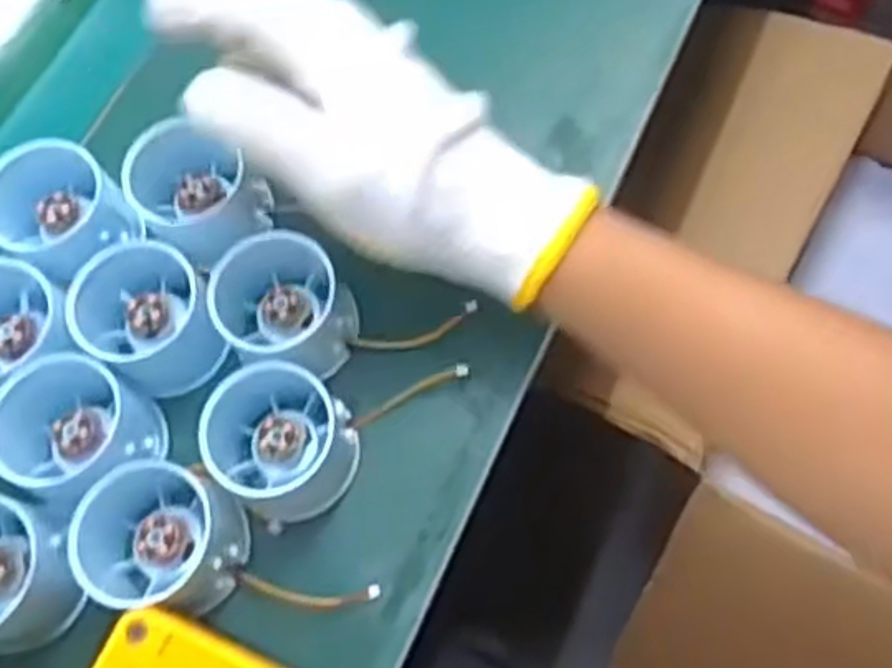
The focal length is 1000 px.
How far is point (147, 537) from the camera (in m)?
0.360
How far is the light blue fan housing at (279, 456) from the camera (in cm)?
40.0
